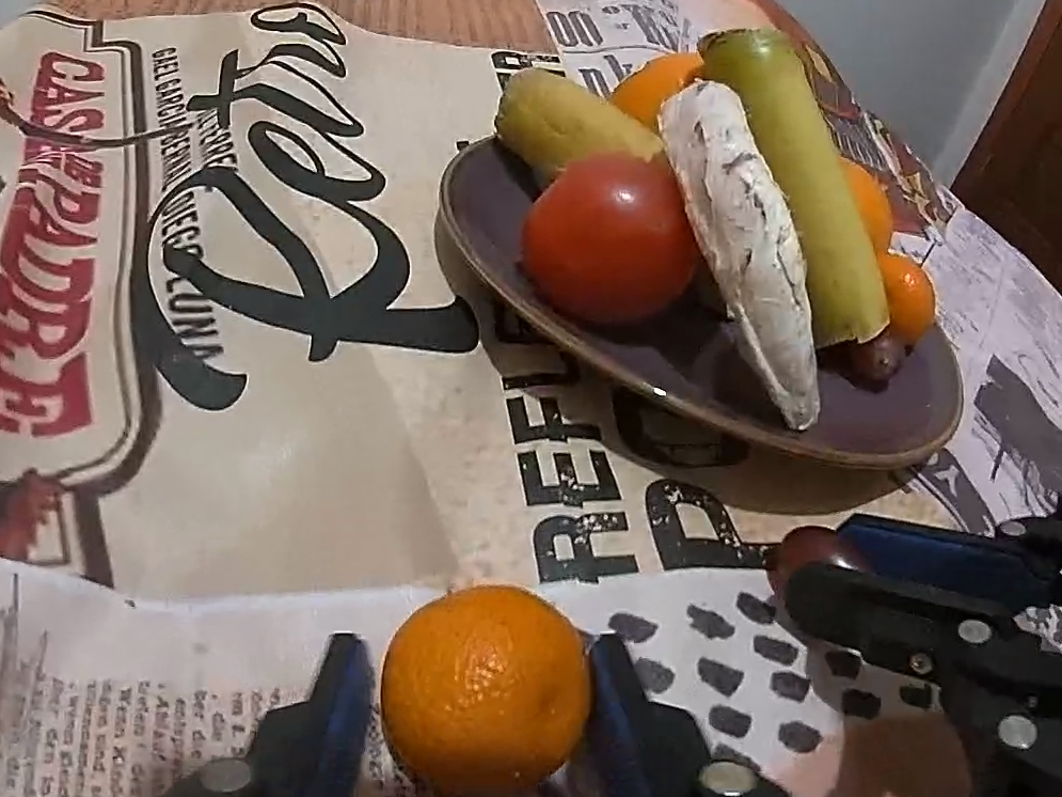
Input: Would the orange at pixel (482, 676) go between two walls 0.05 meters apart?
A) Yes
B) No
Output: A
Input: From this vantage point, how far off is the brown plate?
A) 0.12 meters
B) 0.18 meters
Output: B
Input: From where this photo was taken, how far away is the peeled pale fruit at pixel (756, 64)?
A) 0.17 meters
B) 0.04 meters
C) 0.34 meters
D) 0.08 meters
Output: A
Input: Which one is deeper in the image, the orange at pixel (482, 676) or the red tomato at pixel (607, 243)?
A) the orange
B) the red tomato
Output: B
